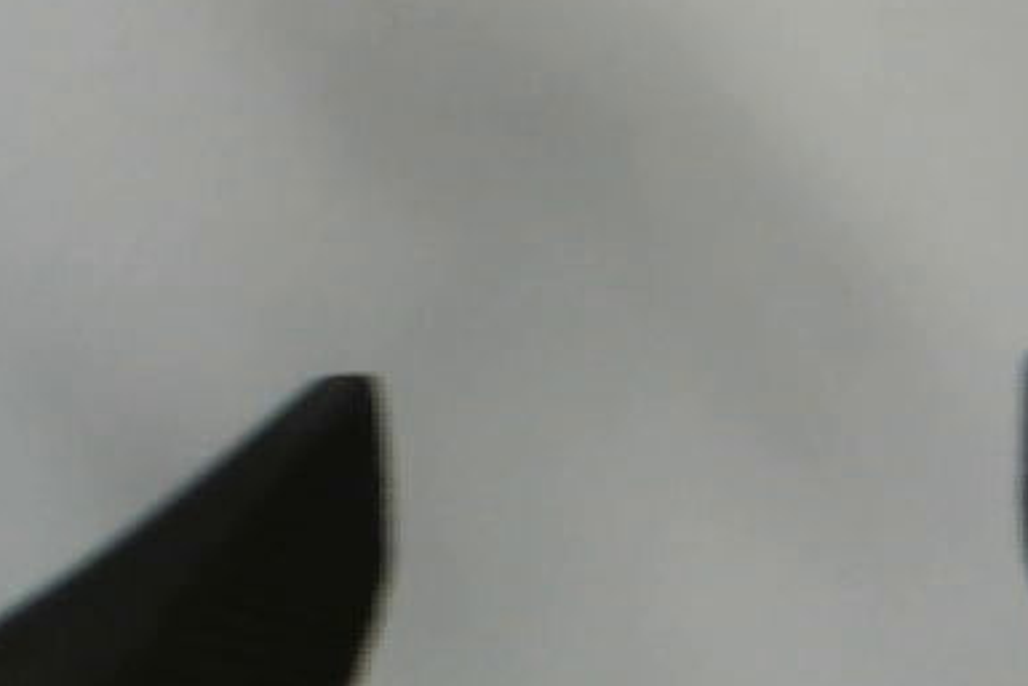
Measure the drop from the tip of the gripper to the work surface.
117 millimetres
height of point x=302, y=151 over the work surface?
0 millimetres
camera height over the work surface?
239 millimetres
